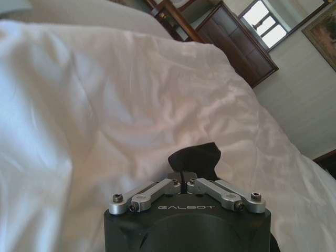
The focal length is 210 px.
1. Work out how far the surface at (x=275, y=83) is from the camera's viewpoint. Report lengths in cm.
The depth is 305.9cm.
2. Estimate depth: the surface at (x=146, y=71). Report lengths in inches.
The surface at (x=146, y=71) sits about 15.6in away.
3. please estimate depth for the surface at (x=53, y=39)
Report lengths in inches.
Somewhere near 9.3in.
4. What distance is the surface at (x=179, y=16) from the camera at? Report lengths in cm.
It's roughly 147.9cm from the lens.
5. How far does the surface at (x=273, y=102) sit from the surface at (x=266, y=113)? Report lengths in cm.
Somewhere around 214.9cm.
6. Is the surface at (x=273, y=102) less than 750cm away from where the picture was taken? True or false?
True
